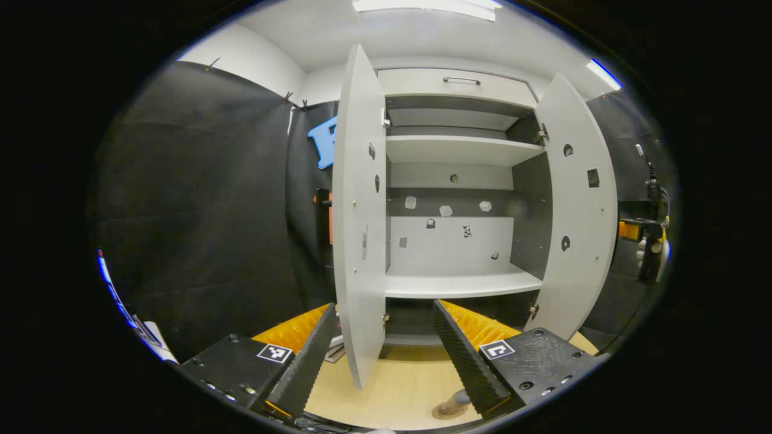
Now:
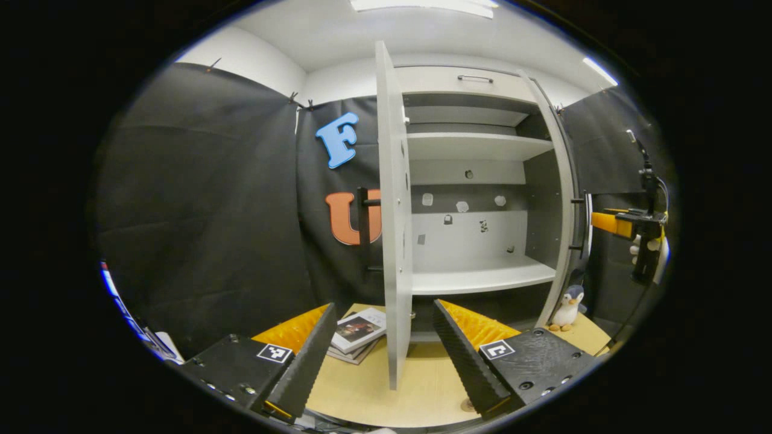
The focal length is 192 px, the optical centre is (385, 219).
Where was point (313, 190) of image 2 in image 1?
[302, 189]
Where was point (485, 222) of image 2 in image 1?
[469, 228]
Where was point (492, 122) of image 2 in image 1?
[481, 126]
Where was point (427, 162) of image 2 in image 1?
[412, 165]
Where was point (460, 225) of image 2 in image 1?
[443, 229]
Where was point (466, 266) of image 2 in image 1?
[446, 271]
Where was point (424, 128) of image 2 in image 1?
[411, 130]
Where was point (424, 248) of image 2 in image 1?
[405, 251]
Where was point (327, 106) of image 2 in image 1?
[320, 107]
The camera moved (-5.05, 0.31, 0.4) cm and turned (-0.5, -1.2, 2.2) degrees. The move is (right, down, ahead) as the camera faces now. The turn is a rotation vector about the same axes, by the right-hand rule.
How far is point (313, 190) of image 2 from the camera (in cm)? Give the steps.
In image 1: (302, 189)
Lens distortion: small
Corrected for the turn = (302, 189) rotated by (0.5, 1.2, -2.2) degrees = (306, 191)
Shift in x = 306 − 313 = -7 px, too small to triangulate
Depth ≈ 97.2 cm
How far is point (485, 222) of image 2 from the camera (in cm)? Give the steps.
In image 1: (469, 228)
Lens distortion: too large to triangulate
Depth ≈ 65.0 cm
